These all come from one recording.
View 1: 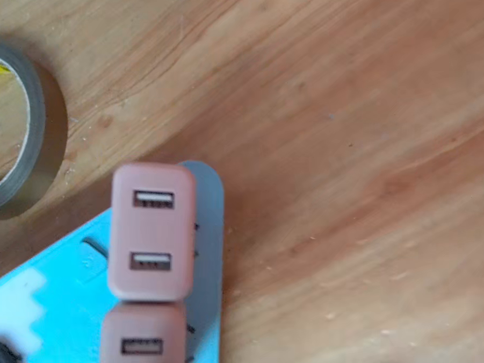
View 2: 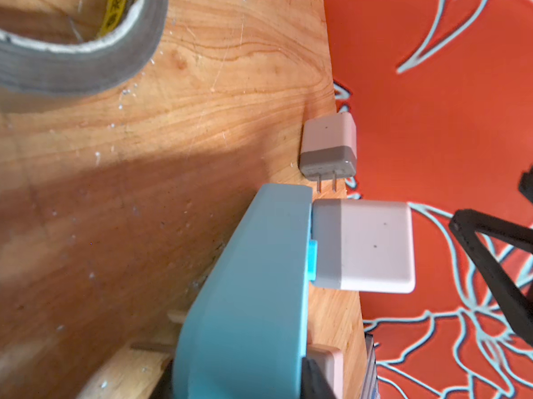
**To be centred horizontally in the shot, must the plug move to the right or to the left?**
left

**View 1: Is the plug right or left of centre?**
left

